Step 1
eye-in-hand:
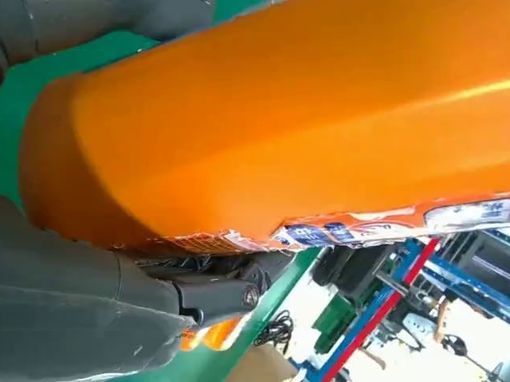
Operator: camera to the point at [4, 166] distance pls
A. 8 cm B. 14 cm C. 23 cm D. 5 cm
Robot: C.
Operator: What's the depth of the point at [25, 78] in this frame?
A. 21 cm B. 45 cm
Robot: A.
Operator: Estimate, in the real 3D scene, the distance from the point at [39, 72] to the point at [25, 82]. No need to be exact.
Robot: 1 cm.
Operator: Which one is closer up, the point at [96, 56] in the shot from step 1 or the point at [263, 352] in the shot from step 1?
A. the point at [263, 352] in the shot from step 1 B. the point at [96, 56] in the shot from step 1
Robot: B.
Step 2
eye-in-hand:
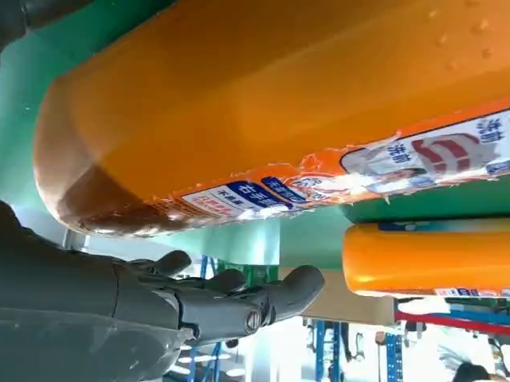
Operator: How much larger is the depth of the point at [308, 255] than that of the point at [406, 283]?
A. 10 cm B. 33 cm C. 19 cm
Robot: B.
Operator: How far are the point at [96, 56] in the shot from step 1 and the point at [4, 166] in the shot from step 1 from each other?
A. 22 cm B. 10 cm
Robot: B.
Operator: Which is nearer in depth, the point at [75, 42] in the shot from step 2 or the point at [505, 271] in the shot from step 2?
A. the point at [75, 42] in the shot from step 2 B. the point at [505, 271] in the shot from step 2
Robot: A.
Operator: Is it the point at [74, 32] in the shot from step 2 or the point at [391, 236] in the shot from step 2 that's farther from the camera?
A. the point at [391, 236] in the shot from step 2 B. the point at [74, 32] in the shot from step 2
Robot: A.
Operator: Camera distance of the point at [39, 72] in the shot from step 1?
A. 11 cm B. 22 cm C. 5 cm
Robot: B.
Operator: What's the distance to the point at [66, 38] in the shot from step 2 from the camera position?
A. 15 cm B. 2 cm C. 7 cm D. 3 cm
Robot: A.
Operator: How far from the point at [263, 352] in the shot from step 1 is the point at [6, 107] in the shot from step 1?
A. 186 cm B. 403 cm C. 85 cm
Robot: C.
